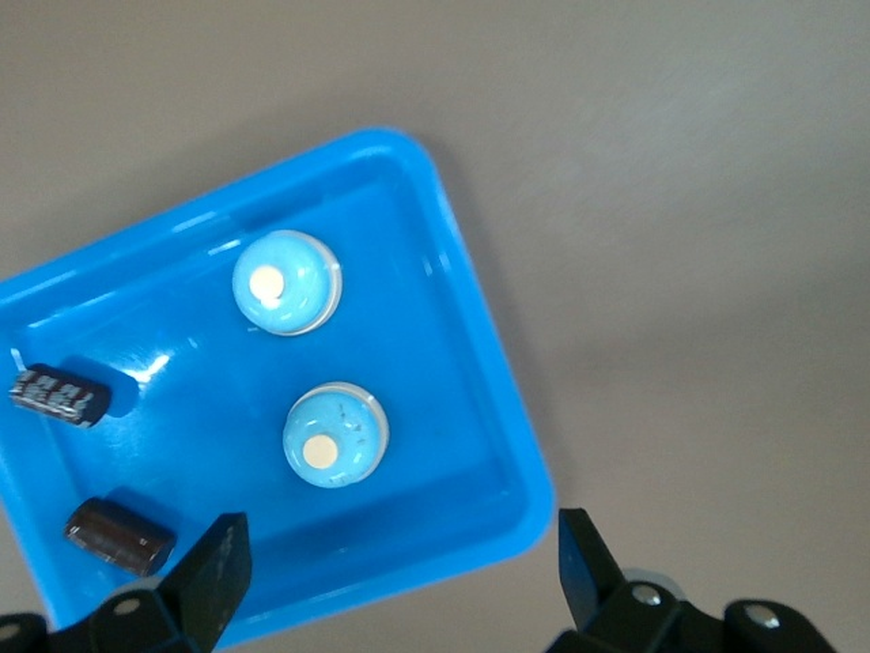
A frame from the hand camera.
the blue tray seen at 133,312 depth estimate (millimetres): 346
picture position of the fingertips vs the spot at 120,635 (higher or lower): higher
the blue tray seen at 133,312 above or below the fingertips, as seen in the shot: above
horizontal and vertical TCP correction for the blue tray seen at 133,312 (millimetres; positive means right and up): -189, +49
